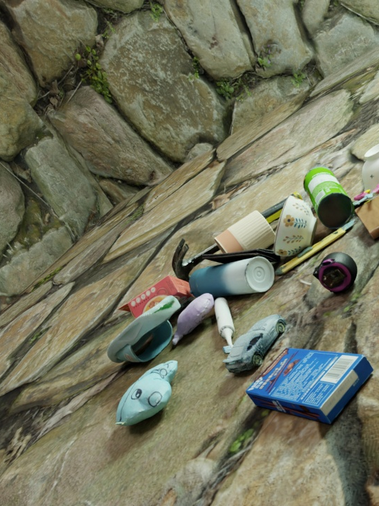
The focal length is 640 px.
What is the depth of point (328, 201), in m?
1.234
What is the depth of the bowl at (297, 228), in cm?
118.7
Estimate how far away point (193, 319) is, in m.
1.164
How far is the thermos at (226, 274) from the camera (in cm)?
122.0
